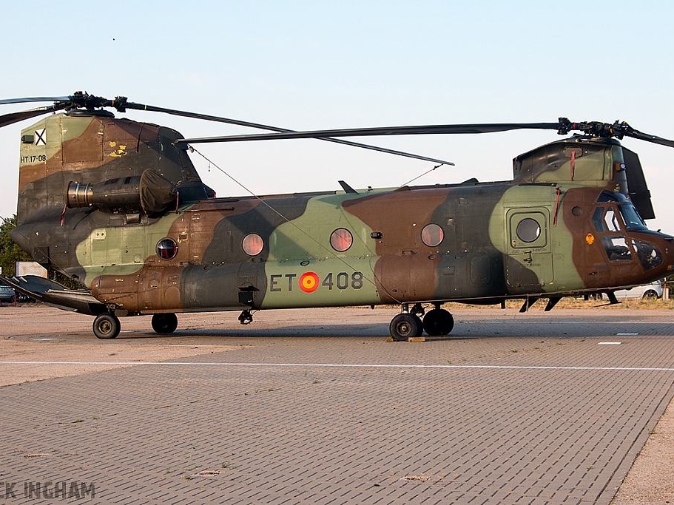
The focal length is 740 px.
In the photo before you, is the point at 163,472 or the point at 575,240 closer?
the point at 163,472

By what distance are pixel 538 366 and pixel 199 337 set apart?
34.7ft

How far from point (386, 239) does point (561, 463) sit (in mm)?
11449

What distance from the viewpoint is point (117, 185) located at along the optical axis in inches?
746

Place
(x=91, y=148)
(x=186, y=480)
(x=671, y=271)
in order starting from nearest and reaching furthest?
(x=186, y=480)
(x=671, y=271)
(x=91, y=148)

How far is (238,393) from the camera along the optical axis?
10.0 meters

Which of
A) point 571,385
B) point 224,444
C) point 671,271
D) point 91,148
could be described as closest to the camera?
point 224,444

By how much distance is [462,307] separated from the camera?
4038 centimetres

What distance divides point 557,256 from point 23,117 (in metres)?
13.1

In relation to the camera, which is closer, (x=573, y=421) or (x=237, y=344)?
(x=573, y=421)

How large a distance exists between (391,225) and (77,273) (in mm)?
8590

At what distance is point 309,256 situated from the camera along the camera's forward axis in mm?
17859

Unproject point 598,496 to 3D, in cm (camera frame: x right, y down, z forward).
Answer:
(185, 172, 518)

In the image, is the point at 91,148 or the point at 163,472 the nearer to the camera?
the point at 163,472

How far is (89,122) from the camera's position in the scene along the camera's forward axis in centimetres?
1992

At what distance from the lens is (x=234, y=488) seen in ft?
18.4

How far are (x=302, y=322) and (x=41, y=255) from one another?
379 inches

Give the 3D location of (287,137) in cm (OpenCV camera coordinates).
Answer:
(-102, -237, 1529)

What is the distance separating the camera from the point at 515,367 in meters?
12.3

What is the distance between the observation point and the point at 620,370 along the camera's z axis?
38.2 feet

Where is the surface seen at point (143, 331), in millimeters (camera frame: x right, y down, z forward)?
(-5992, 2448, 22928)

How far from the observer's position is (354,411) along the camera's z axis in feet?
28.3

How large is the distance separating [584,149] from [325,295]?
6.84m
